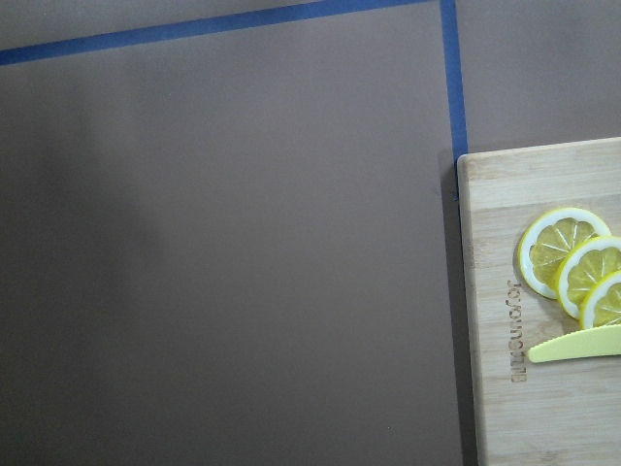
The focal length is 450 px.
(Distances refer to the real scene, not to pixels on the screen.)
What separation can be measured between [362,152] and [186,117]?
0.120 meters

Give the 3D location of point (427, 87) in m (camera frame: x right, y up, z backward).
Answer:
(0.076, 0.097, -0.295)

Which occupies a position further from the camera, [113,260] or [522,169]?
[113,260]

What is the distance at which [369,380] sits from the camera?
0.316 meters

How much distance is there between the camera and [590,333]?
0.930 ft

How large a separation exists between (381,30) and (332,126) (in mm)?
69

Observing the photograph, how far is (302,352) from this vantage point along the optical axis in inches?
12.46

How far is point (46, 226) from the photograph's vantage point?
0.314m

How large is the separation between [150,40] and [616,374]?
37.8cm

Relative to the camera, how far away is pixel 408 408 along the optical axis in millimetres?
317

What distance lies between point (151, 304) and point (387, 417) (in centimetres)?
18.4

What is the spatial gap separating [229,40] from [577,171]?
0.782 feet

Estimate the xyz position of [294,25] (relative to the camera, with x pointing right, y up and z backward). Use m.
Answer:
(-0.011, 0.137, -0.295)

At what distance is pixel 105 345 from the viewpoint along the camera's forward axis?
0.321 metres

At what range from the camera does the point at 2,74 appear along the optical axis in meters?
0.305

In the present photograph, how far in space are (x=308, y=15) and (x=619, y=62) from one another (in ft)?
0.665

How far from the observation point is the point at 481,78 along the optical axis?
29.3 cm

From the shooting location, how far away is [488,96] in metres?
0.294

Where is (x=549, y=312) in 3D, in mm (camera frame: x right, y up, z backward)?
(154, -49, -291)

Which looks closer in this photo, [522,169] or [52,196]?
[522,169]

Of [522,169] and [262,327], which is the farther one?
[262,327]
